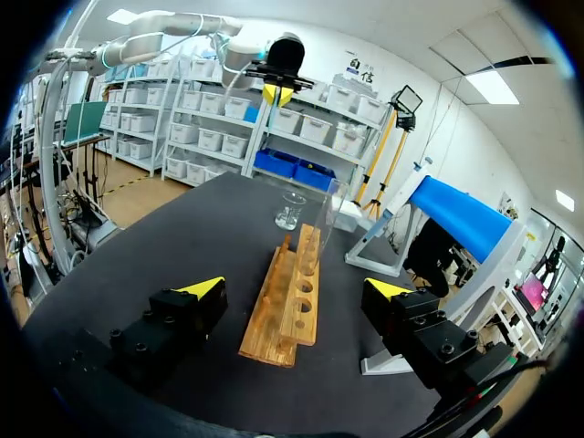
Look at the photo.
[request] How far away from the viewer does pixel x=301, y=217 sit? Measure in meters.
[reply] Around 0.61 m.
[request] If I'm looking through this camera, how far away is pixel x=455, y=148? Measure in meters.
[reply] Around 2.02 m.
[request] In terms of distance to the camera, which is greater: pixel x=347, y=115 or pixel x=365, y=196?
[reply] Pixel x=365, y=196.
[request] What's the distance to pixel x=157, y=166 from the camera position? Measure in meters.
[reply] Around 2.11 m.
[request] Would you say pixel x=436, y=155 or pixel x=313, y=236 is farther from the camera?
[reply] Pixel x=436, y=155.
